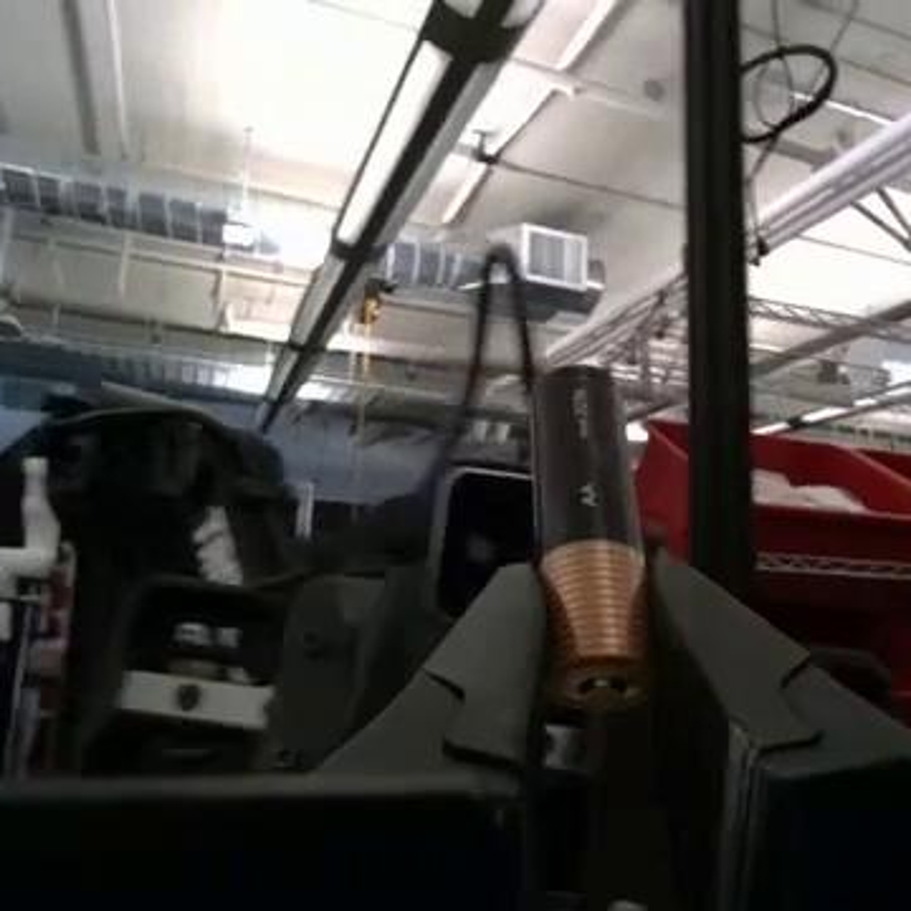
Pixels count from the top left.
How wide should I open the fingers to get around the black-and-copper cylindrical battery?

0.5 inches.

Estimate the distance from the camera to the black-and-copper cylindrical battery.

4.0 inches.

